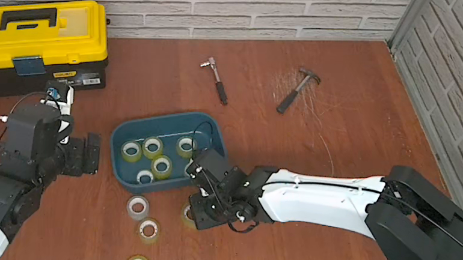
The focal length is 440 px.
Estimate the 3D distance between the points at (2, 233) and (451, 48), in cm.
105.3
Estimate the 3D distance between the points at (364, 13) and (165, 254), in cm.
83.6
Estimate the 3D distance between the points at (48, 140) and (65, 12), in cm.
55.1
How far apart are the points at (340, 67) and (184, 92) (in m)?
0.436
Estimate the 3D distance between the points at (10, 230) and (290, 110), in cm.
75.8
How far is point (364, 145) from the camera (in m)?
1.023
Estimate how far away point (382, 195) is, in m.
0.510
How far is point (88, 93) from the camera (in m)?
1.111
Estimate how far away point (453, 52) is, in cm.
103.0
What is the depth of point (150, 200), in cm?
92.2
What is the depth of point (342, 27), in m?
1.242
